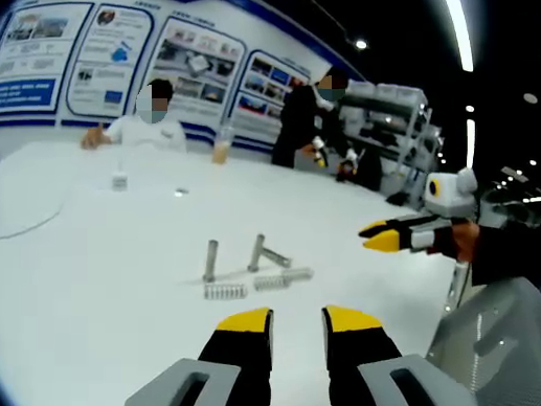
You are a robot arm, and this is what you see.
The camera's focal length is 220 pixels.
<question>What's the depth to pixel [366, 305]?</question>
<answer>around 0.298 meters</answer>
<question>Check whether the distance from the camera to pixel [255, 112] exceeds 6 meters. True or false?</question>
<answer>false</answer>
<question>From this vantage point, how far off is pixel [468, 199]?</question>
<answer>around 0.223 meters</answer>
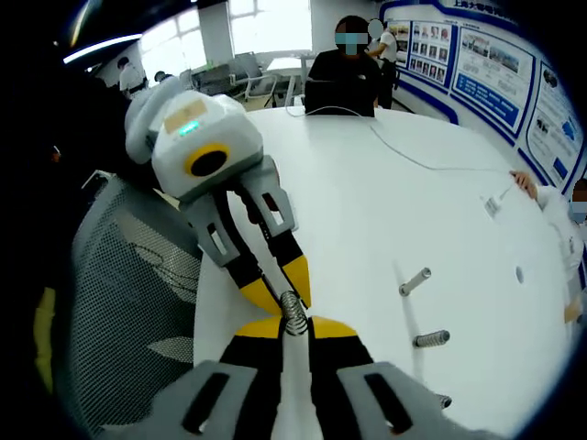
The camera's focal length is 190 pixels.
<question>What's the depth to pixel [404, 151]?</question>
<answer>around 0.400 meters</answer>
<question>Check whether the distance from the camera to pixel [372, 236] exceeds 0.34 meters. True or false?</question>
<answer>false</answer>
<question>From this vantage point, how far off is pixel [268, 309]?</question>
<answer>around 0.144 meters</answer>
